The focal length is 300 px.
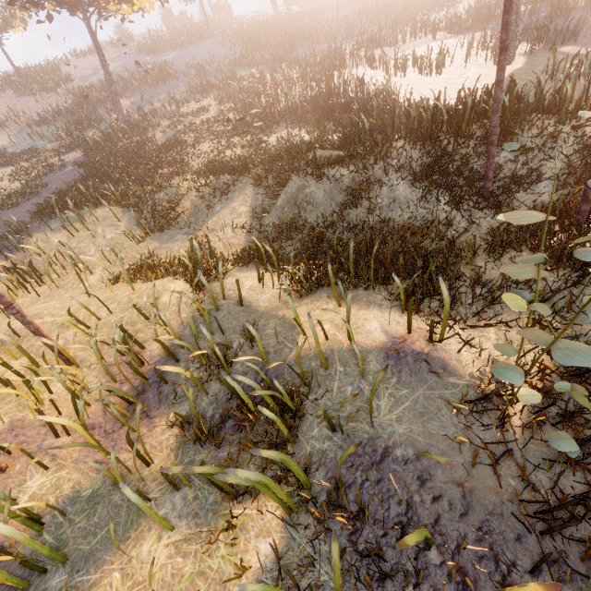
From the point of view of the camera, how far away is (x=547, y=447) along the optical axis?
3.31 metres

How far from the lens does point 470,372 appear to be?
13.4 ft

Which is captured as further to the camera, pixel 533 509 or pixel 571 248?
pixel 571 248

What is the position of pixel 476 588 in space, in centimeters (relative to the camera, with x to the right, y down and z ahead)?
(149, 242, 244)

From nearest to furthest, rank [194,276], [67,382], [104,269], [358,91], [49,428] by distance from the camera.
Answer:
[49,428]
[67,382]
[194,276]
[104,269]
[358,91]

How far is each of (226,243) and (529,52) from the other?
1939cm

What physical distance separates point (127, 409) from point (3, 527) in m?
2.09

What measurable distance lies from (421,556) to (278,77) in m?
26.1

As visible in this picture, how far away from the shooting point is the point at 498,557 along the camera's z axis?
8.25 feet

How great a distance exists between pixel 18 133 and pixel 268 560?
3692cm

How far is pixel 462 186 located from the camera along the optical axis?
24.4 ft

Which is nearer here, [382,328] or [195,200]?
[382,328]

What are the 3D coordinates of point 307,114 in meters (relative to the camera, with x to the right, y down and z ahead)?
(0.68, -9.78, 16.02)

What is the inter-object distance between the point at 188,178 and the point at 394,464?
12.4 metres

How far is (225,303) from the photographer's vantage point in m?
6.69

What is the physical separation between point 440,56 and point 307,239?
48.4 feet

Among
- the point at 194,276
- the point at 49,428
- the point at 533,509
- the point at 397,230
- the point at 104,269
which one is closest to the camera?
the point at 533,509

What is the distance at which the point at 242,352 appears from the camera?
5.28 m

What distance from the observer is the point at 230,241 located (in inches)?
385

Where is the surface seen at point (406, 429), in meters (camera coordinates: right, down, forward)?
(1.35, 1.63, 3.59)

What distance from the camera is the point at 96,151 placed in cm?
1789

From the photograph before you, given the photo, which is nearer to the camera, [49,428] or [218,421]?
[218,421]

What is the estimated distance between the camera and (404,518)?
2900mm
